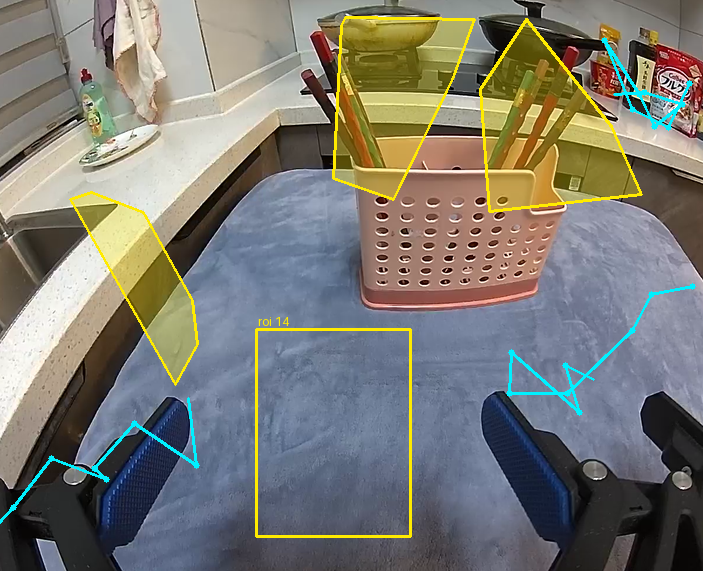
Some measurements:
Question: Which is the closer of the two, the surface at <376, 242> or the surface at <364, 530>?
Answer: surface at <364, 530>

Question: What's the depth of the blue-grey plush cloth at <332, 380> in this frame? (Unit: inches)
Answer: 11.3

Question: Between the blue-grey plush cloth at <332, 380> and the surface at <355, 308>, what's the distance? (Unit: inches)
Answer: 3.2

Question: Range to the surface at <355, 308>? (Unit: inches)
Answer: 13.5

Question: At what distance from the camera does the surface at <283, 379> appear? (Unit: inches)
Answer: 11.4

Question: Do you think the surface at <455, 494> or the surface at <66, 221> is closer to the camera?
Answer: surface at <455, 494>

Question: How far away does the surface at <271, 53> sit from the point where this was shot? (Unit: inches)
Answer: 35.7

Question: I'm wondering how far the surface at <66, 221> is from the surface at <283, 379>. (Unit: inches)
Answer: 18.8

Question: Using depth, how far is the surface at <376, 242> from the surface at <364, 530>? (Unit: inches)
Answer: 8.6

